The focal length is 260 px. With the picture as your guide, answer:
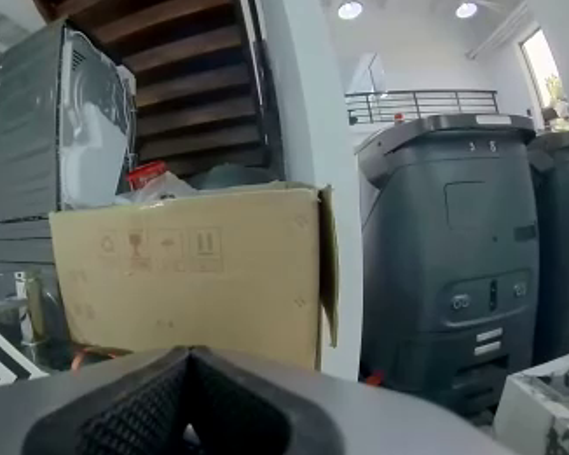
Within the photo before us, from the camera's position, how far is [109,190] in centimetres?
89.1

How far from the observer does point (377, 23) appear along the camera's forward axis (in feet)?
16.649

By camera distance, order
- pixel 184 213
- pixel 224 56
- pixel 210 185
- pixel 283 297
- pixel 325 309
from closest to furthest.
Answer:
pixel 184 213 → pixel 283 297 → pixel 325 309 → pixel 210 185 → pixel 224 56

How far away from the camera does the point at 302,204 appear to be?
38.3 cm

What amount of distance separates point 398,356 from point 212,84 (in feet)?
6.267

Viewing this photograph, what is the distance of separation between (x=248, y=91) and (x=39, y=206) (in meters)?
1.692

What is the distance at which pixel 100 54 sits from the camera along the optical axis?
0.854 metres

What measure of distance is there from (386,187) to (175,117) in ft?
5.978

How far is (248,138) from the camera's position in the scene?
7.225 feet

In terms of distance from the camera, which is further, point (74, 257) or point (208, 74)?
point (208, 74)

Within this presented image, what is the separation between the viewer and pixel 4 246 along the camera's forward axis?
25.74 inches

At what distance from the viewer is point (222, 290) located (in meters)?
0.397

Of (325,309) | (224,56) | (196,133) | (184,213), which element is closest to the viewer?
(184,213)

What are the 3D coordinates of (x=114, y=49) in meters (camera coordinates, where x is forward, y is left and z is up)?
(1.333, 1.083, 1.266)

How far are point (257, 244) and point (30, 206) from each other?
90.0 centimetres

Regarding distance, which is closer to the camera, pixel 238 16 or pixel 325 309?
pixel 325 309

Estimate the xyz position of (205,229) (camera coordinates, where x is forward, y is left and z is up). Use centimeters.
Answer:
(37.6, 11.5, -0.3)

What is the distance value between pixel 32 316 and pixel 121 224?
0.313 meters

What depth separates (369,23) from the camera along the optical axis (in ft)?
16.738

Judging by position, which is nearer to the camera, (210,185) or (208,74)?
(210,185)

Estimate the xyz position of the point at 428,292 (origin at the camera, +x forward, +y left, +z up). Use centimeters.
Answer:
(73.4, -40.0, -17.3)

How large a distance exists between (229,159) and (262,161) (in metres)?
0.306

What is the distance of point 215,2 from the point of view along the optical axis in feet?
4.139
